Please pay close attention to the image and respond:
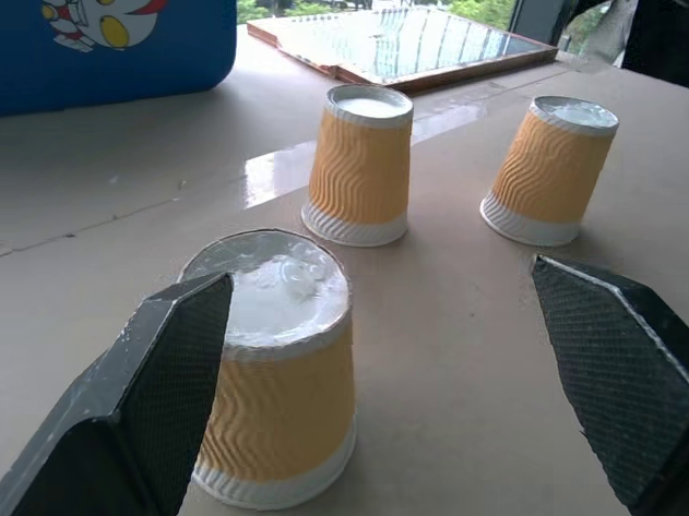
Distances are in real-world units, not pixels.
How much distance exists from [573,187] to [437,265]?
0.108 metres

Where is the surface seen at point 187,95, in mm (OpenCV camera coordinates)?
(-169, -176, 462)

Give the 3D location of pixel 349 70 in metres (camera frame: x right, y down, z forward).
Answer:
(0.007, -0.231, 0.528)

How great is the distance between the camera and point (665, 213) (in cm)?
34.7

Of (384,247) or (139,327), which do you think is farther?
(384,247)

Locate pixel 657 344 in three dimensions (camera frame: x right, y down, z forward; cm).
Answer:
(4.7, 1.3, 6.3)

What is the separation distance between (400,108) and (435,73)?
33.7 cm

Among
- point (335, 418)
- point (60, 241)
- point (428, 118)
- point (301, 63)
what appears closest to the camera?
point (335, 418)

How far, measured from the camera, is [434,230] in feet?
1.009

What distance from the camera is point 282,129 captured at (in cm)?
42.2

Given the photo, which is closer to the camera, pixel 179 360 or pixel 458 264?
pixel 179 360

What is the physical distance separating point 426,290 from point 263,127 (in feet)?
0.838

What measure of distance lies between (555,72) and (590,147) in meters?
0.449

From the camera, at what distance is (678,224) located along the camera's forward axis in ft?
1.102

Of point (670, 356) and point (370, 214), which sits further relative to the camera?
point (370, 214)

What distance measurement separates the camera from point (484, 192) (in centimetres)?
35.4

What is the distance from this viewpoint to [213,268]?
0.139 meters

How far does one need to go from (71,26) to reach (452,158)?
0.346 m

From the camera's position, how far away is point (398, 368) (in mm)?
215

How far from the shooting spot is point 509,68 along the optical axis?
636mm

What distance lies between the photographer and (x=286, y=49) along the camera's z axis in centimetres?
60.1

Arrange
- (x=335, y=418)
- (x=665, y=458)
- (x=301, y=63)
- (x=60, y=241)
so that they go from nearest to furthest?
(x=665, y=458), (x=335, y=418), (x=60, y=241), (x=301, y=63)

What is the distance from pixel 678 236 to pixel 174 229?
369 millimetres
